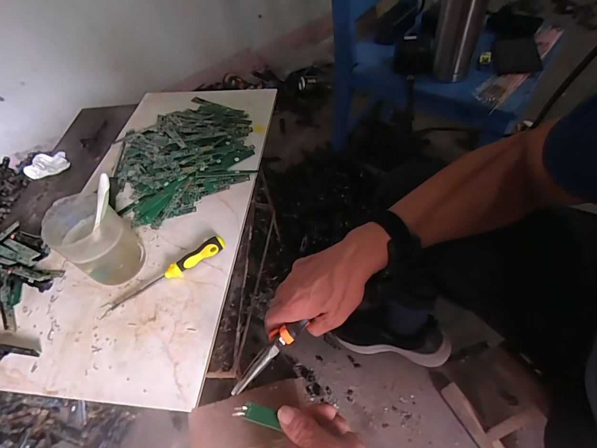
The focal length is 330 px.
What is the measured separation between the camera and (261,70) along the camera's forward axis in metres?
1.271

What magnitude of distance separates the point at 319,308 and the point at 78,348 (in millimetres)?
292

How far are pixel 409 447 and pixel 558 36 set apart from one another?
0.850 m

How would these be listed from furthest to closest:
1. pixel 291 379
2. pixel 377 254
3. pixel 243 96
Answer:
pixel 291 379 > pixel 243 96 > pixel 377 254

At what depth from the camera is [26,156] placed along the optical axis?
112.2cm

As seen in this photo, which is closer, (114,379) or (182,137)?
(114,379)

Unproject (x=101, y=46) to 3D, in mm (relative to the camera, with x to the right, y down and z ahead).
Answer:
(-642, -578, 1079)

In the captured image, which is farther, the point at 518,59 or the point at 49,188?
the point at 518,59

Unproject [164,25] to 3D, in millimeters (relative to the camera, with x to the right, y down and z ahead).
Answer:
(-450, -670, 1113)

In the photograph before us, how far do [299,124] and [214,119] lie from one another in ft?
2.069

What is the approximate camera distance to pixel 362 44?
2.414 ft

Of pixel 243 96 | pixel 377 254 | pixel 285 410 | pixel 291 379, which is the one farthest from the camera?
pixel 291 379

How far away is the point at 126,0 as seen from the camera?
1.029m

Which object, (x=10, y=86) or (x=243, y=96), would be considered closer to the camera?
(x=243, y=96)

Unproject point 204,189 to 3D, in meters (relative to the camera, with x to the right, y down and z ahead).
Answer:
(-0.148, -0.055, 0.523)

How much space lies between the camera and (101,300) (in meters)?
0.425

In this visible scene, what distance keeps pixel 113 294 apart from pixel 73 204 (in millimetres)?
123

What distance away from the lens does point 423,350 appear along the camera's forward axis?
0.666 m

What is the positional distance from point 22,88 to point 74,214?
938 mm

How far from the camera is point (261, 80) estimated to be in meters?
1.292

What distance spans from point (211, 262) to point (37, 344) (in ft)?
0.726

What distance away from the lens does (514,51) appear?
0.674 meters

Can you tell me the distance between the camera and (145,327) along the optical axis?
399 millimetres
